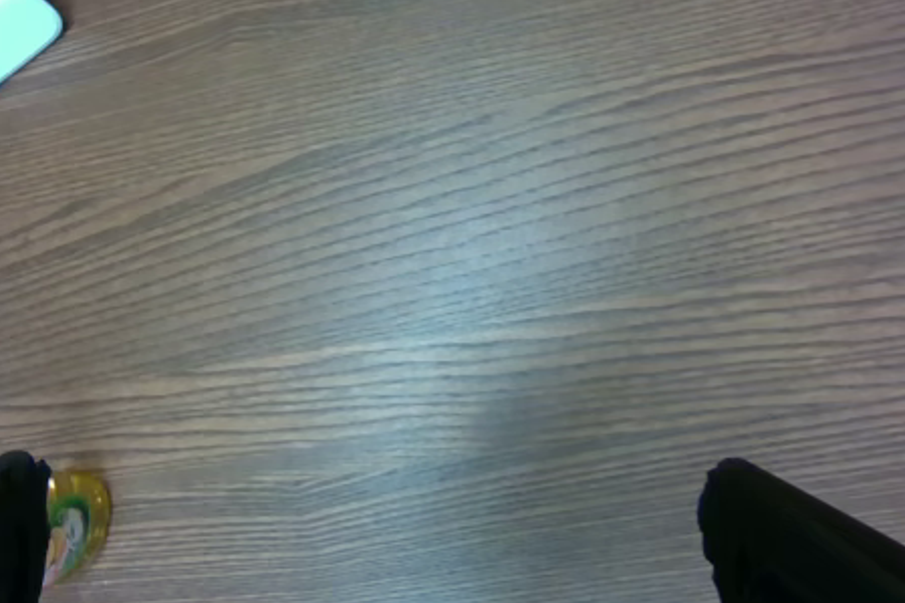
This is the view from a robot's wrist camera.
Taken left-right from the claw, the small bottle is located 18.4 centimeters to the left.
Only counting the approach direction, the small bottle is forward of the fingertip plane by 21.3 centimeters.
